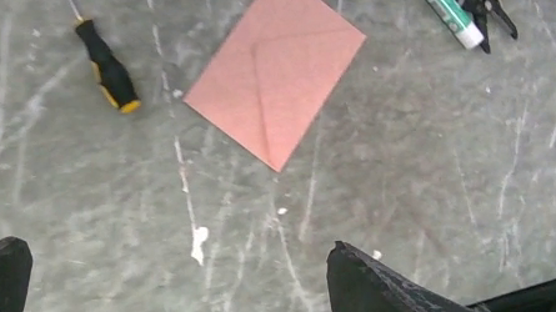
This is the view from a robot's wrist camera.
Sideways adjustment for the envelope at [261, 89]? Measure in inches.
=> right: 2.4 inches
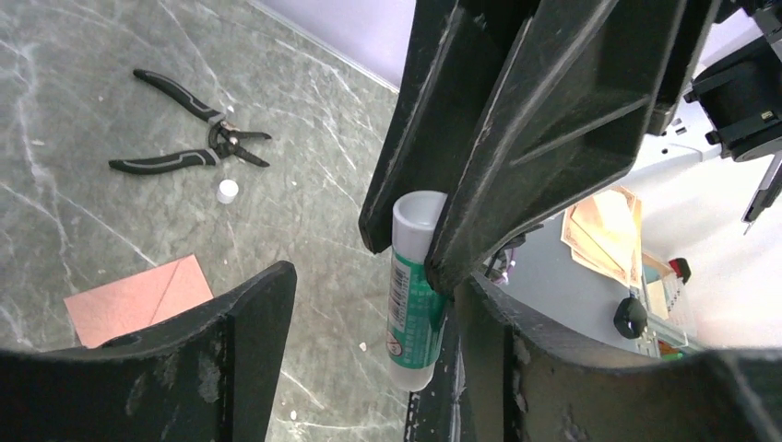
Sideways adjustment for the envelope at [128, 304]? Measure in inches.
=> left: 9.2 inches
